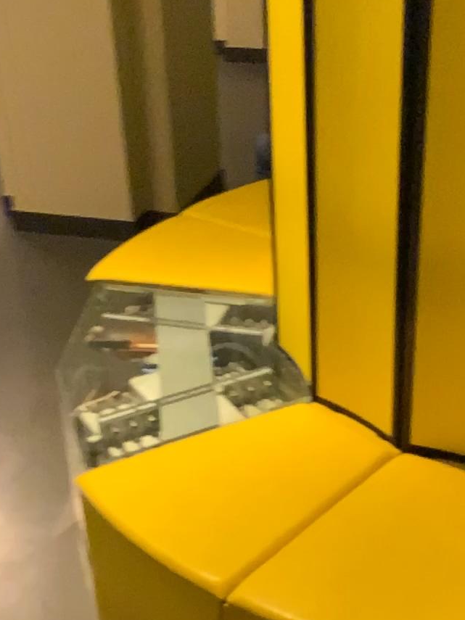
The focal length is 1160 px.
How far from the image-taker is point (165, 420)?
269 centimetres

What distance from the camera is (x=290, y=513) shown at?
227 centimetres

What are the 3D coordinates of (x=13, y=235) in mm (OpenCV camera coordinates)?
(-923, -312, 4950)

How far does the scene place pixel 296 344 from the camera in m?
2.72

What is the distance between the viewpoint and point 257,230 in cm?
342

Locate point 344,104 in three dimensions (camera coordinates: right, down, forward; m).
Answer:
(0.22, -0.40, 2.27)

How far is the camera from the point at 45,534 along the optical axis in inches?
120

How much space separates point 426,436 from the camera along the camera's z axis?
7.99ft

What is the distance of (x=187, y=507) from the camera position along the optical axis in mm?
2307

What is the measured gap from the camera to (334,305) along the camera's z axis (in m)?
2.49

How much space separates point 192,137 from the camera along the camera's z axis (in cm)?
502
